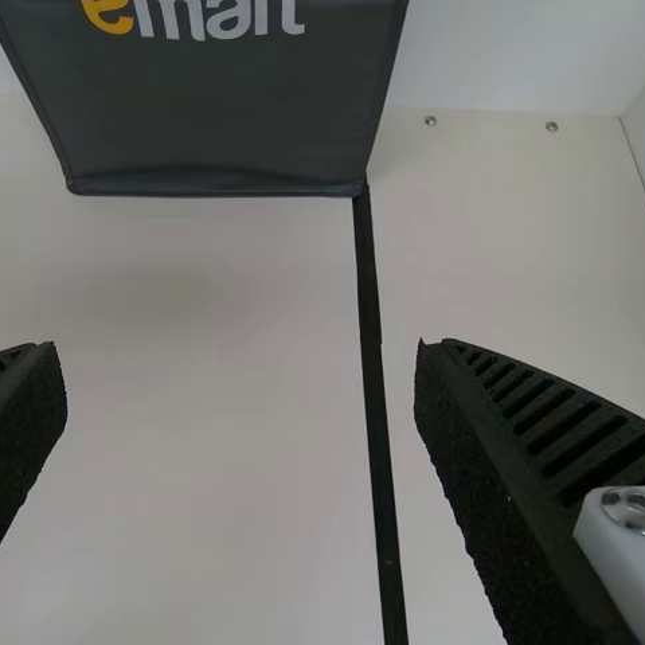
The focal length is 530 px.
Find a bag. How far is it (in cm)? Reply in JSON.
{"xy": [161, 97], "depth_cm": 41.5}
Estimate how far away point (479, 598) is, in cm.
39.1
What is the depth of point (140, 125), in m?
0.446
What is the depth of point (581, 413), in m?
0.084
